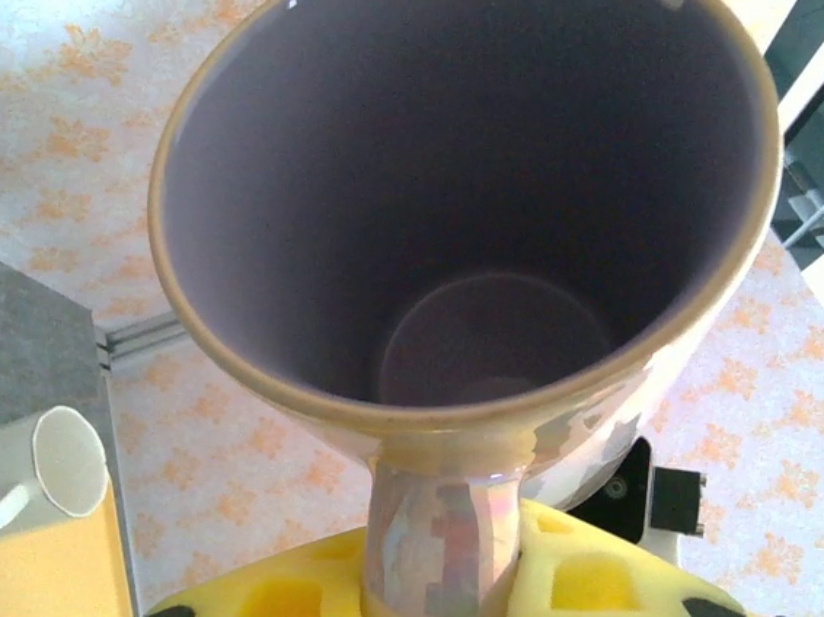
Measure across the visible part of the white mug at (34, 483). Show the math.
True size ≈ 7.6 cm
Opposite edges: (20, 421), (45, 526)
Size in the image = √((45 - 20)² + (526 - 421)²) = 108 px
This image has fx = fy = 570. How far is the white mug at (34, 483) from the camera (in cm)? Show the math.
Depth = focal length · true size / size in the image = 570 · 7.6 / 108 = 40.1 cm
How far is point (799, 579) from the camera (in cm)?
67.2
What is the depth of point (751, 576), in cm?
67.8
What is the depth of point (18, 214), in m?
0.56
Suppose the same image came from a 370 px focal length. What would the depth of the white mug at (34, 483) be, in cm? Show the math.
Depth = focal length · true size / size in the image = 370 · 7.6 / 108 = 26.0 cm
